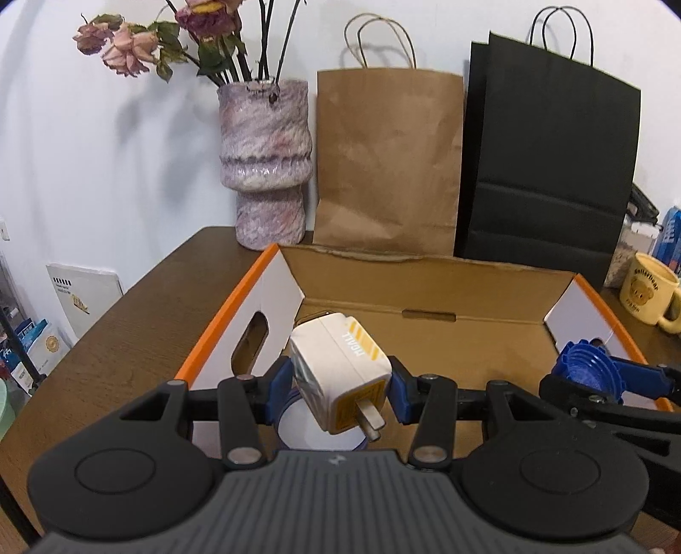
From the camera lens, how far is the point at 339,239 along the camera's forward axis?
457 mm

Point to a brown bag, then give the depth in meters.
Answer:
[387, 162], 0.400 meters

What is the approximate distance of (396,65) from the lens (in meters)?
0.381

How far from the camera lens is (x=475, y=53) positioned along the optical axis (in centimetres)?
31.7

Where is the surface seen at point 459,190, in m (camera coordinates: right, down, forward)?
(0.163, -0.128, 0.398)

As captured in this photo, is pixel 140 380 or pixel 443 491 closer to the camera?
pixel 443 491

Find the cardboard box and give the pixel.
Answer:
[426,294]

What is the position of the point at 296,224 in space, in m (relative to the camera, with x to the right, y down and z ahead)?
(-0.061, -0.087, 0.456)

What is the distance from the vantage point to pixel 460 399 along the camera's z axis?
0.096 meters

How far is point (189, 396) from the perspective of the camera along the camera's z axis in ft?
0.299

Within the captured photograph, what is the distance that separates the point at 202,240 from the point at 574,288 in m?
0.530

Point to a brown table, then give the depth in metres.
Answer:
(141, 315), 0.313 metres

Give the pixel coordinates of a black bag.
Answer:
[549, 162]

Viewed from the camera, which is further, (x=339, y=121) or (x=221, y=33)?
(x=339, y=121)

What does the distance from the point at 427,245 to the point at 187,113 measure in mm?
471

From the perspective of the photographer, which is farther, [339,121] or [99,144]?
[99,144]

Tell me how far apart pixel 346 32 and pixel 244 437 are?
504 millimetres

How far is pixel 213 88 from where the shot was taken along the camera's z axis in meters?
0.437

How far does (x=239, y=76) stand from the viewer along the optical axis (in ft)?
1.102

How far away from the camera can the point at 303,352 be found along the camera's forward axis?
130 millimetres

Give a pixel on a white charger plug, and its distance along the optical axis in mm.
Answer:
[341, 371], 123 mm

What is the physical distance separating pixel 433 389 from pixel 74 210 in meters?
0.928
